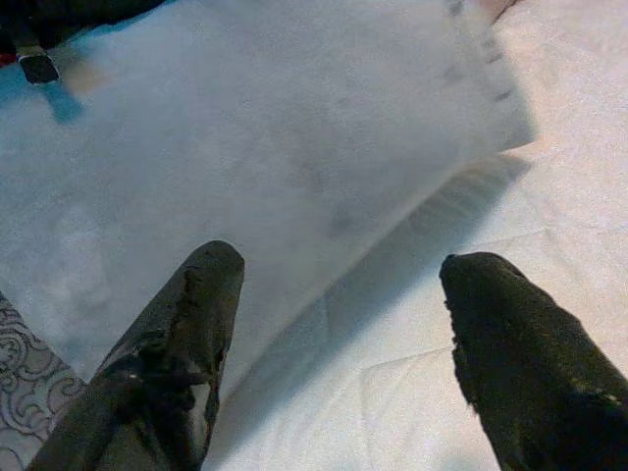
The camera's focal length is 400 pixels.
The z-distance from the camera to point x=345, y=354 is 27.5 cm.
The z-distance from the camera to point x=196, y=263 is 8.6 cm.
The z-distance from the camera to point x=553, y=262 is 28.9 cm.
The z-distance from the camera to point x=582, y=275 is 27.5 cm.
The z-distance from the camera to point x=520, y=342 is 6.7 cm.
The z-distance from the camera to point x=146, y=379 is 5.9 cm.
